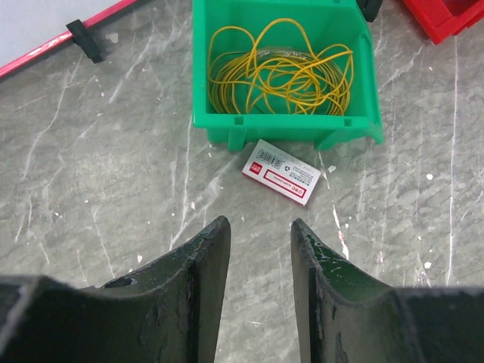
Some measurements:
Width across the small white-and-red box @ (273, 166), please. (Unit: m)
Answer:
0.037 m.
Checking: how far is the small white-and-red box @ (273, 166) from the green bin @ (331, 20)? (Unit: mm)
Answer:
147 mm.
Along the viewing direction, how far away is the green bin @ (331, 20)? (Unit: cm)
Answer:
30.3 cm.
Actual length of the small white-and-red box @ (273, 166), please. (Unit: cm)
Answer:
6.8 cm.
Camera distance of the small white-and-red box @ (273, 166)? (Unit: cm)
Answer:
31.4 cm.
